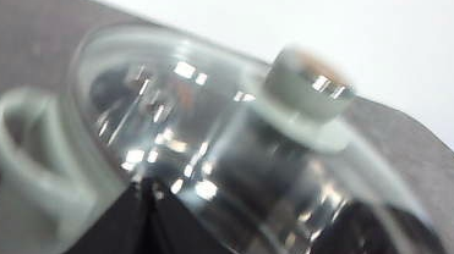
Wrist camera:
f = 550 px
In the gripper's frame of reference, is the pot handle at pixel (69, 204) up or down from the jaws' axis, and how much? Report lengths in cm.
5.5 cm down.
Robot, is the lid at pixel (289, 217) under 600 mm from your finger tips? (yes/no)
Yes.
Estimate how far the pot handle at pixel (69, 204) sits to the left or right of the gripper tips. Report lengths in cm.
3.2 cm to the left.
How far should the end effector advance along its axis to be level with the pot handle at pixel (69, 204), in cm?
About 8.1 cm.
